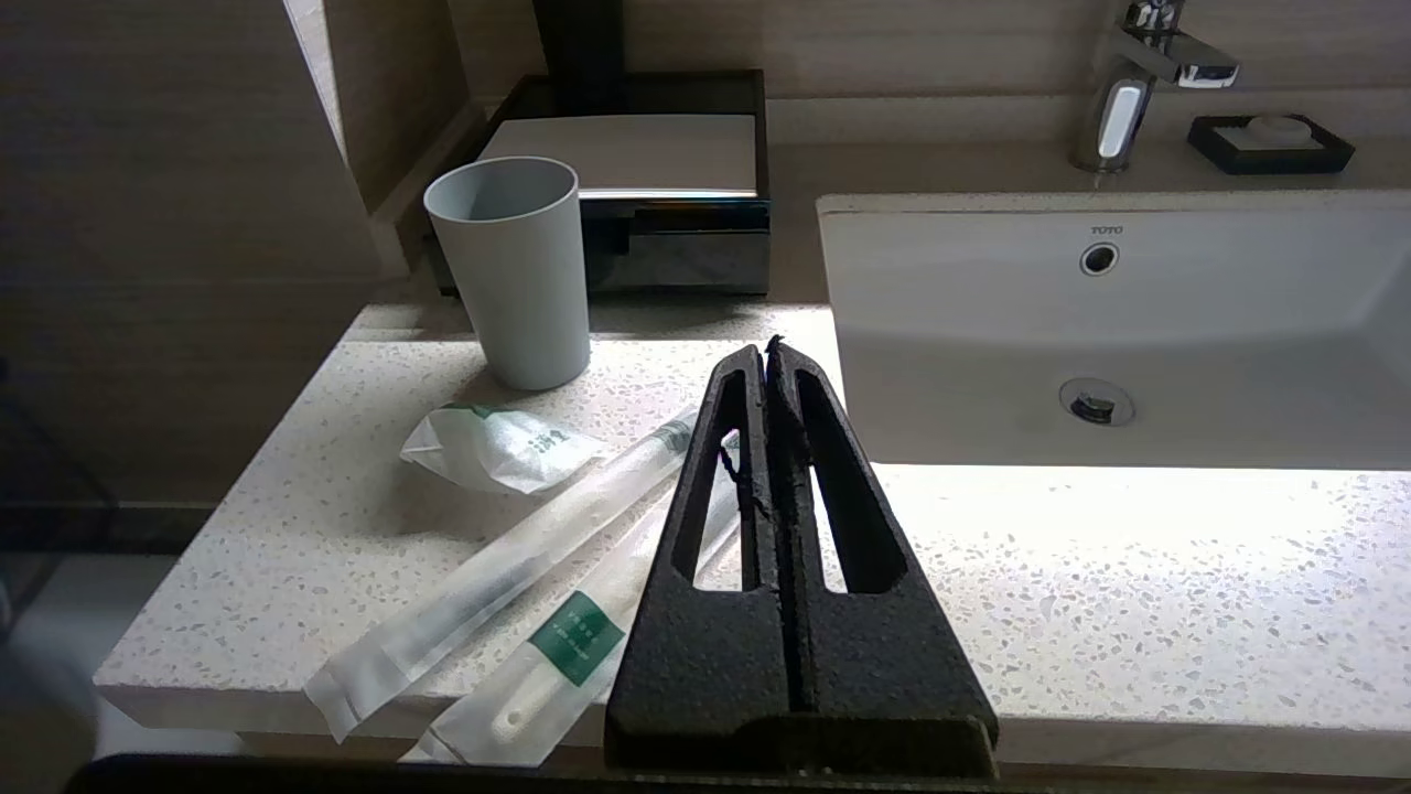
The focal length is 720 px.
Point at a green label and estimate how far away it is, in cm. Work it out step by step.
Location: (575, 637)
Edge pixels: (553, 663), (603, 612)
Span in pixels = √((603 − 553)² + (663 − 612)²) = 71 px
Physical span ≈ 2.7 cm
Depth = focal length × physical span ÷ span in pixels = 720 × 2.7 ÷ 71 = 27.4 cm
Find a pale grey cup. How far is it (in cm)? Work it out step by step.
Location: (507, 244)
Edge pixels: (454, 278), (583, 269)
Span in pixels = √((583 − 454)² + (278 − 269)²) = 129 px
Physical span ≈ 6.4 cm
Depth = focal length × physical span ÷ span in pixels = 720 × 6.4 ÷ 129 = 35.7 cm
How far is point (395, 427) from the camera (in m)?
0.394
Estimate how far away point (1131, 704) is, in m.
0.267
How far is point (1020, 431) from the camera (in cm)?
53.7
